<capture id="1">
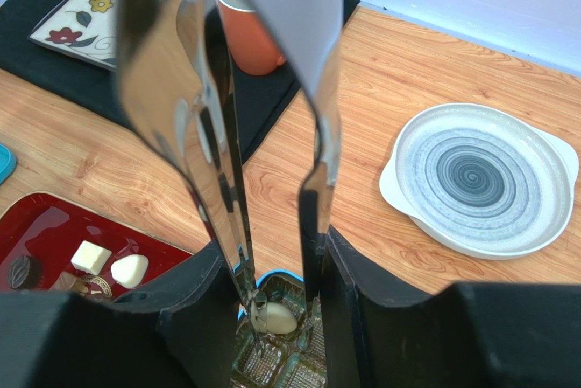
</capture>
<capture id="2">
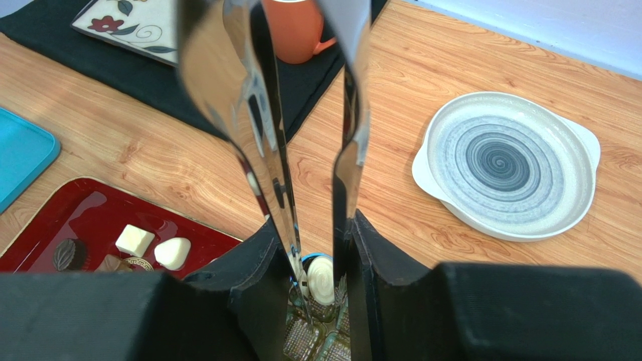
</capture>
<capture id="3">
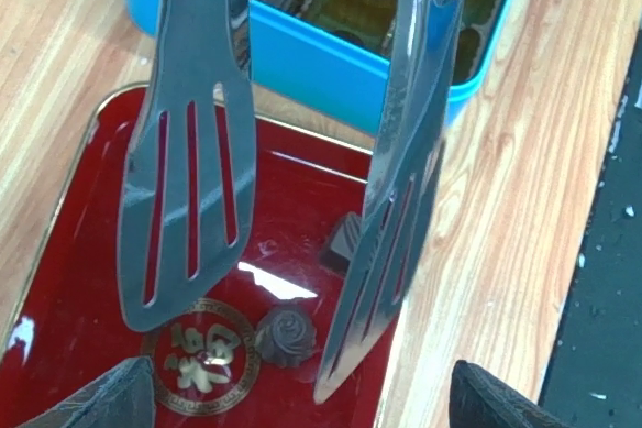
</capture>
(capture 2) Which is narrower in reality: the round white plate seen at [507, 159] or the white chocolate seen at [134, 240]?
white chocolate
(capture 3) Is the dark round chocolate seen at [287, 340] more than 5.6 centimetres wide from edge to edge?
Nope.
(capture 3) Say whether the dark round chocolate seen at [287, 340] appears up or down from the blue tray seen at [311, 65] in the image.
down
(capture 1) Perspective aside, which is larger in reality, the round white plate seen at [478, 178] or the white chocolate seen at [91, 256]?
round white plate
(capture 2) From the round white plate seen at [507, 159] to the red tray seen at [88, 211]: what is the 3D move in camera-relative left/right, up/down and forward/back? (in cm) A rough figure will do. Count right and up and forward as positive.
-47, -6, -3
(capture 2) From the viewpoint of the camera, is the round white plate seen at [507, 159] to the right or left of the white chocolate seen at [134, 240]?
right
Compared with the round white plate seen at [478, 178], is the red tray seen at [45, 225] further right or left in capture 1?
left
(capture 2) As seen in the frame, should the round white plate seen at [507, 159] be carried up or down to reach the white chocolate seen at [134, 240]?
down
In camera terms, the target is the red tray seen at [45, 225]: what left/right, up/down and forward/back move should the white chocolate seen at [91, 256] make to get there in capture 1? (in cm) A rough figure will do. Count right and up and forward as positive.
-7, 3, 3
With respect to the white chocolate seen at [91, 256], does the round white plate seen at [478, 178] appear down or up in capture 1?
up
